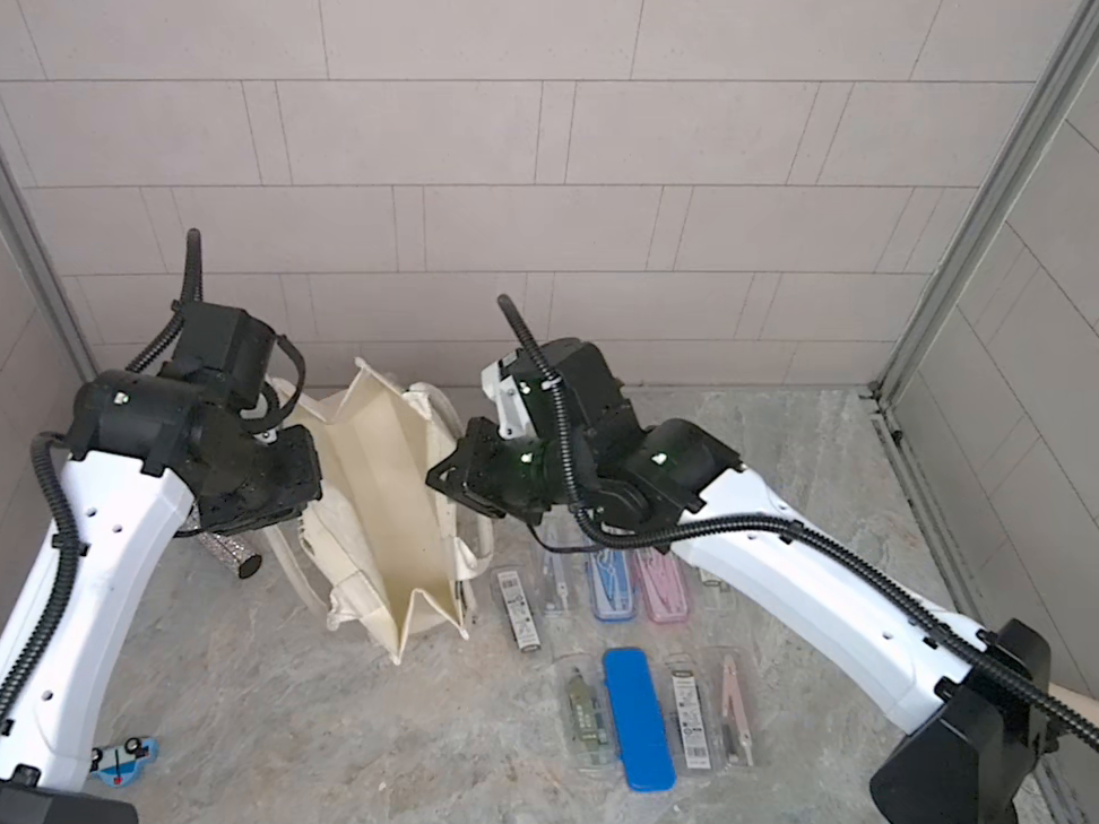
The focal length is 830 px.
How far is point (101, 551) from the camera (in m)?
0.453
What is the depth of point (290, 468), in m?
0.657
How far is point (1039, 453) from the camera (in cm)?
94.5
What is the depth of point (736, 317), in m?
1.157
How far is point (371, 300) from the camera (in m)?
1.133
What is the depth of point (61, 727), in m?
0.415
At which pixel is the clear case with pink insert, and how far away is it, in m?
(737, 731), 0.881 m
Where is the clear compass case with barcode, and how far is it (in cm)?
(691, 692), 90.3 cm
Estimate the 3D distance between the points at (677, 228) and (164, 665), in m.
0.808
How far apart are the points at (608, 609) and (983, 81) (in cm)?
71.2
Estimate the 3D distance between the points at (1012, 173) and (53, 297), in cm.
117.7
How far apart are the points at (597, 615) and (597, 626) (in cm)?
1.5
